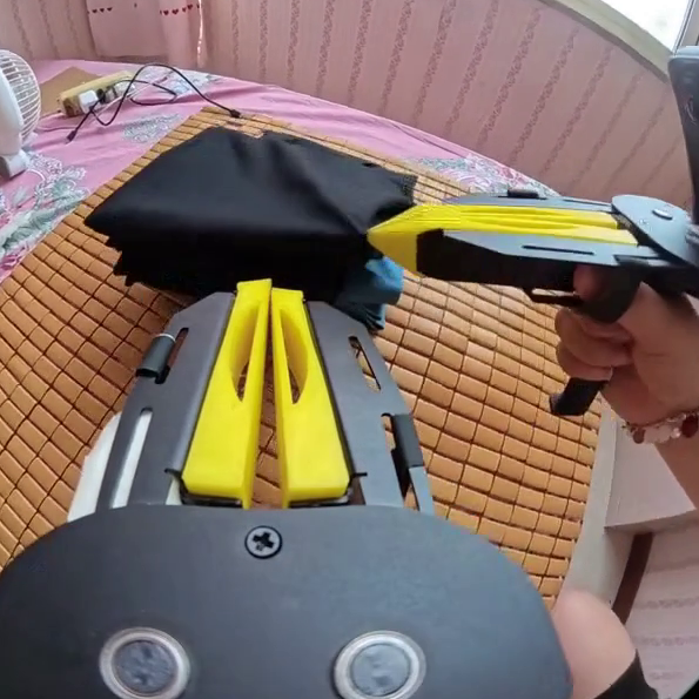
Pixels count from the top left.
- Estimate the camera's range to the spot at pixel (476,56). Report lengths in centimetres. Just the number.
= 72.2
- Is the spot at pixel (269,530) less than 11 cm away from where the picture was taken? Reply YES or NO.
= YES
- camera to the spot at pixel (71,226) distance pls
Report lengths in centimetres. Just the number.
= 30.3
